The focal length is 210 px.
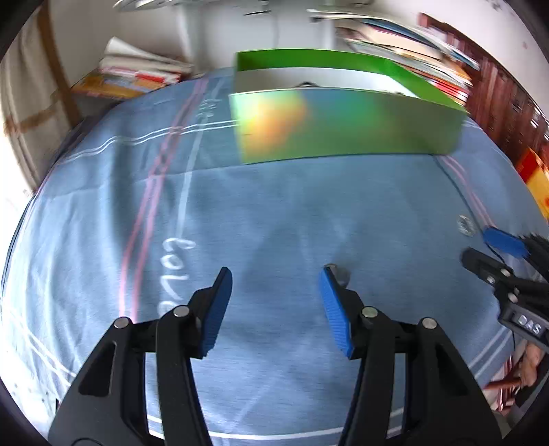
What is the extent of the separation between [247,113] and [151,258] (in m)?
0.135

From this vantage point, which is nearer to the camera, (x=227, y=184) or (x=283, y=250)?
(x=283, y=250)

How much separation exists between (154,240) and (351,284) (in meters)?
0.151

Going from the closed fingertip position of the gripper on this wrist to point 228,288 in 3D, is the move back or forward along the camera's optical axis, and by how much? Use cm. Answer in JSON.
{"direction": "back", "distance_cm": 2.2}

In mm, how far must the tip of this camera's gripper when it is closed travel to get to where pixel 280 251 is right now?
18

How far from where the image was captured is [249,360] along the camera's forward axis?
0.101 meters

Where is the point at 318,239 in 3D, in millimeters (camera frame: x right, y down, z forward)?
(31, 16, 148)

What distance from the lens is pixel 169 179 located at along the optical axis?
0.190 meters

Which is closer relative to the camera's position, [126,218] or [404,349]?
[404,349]

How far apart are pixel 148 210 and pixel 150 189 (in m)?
0.028

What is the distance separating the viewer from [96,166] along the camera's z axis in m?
0.221

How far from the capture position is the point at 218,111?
26.7 centimetres

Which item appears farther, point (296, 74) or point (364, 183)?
point (296, 74)

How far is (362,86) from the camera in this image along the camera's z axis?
0.965 feet

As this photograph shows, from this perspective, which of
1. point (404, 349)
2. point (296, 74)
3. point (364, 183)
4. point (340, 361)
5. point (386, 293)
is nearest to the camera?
point (404, 349)

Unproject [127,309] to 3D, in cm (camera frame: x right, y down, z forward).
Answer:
(-10.7, 6.7, 11.5)

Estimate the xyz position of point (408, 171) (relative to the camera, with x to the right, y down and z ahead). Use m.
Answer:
(0.142, -0.049, 0.187)

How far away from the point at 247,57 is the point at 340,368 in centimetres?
37.9

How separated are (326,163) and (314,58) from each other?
0.220 metres

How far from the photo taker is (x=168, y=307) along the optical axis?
0.393 ft

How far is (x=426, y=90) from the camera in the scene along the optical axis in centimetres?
20.8

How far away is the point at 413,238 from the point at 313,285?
92mm

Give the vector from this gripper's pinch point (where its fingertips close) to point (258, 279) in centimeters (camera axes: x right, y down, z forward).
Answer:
(-1.0, 0.5, 0.2)

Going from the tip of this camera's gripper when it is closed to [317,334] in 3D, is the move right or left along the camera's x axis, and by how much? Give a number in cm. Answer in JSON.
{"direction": "right", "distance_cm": 2.6}

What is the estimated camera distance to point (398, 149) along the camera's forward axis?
7.72 inches

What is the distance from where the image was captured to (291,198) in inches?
6.69

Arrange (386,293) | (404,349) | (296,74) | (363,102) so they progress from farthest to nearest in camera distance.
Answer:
(296,74) > (363,102) > (386,293) > (404,349)
